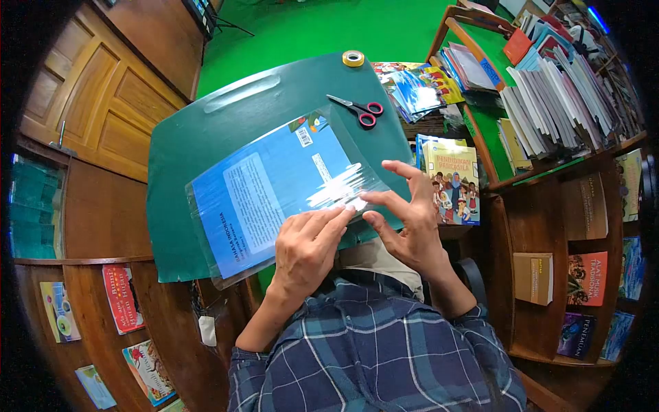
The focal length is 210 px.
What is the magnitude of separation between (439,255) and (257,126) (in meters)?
0.381

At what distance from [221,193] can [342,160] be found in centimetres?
22.9

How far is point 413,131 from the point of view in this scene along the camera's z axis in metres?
0.933

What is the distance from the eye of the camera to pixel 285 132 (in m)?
0.364

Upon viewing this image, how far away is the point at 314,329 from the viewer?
0.767 feet

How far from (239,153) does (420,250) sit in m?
0.344

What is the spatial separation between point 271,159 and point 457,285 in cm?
37.4

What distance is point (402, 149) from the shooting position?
35.9cm

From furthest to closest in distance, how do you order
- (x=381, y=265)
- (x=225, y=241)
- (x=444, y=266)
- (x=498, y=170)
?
1. (x=498, y=170)
2. (x=381, y=265)
3. (x=225, y=241)
4. (x=444, y=266)

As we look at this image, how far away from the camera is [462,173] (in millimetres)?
647

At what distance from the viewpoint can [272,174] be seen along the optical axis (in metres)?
0.356

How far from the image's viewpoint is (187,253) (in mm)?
344

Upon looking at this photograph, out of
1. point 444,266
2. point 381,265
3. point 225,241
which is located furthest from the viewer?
point 381,265

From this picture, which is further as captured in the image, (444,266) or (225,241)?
(225,241)

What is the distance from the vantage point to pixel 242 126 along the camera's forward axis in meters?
0.372

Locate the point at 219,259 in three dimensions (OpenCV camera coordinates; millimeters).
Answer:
(-206, 93, 335)

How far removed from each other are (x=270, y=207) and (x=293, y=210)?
4.0 cm

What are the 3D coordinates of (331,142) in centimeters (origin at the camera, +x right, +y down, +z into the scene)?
(-0.2, -11.5, 35.7)

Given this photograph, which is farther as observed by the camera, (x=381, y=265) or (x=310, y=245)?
(x=381, y=265)

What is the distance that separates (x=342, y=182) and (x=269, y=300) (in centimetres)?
21.3

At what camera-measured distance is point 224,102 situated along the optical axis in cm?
40.0

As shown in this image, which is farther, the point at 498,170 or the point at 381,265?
the point at 498,170

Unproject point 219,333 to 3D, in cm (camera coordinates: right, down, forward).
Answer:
(-46.7, 51.3, 66.4)
